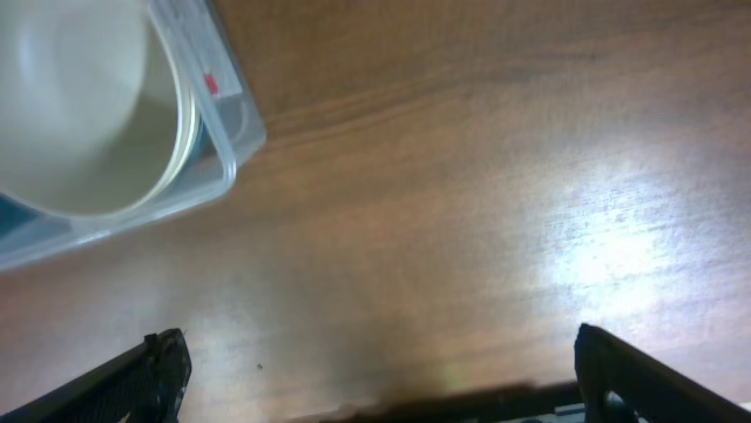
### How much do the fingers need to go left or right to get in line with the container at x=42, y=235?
9.4 inches to the left

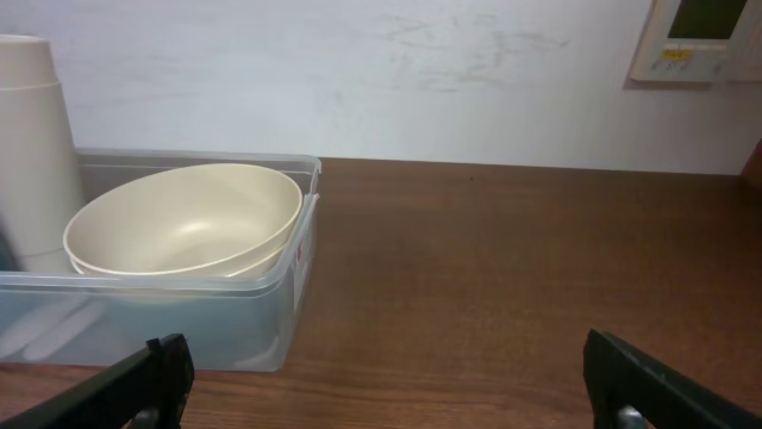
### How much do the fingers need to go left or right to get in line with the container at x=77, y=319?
7.5 inches to the left

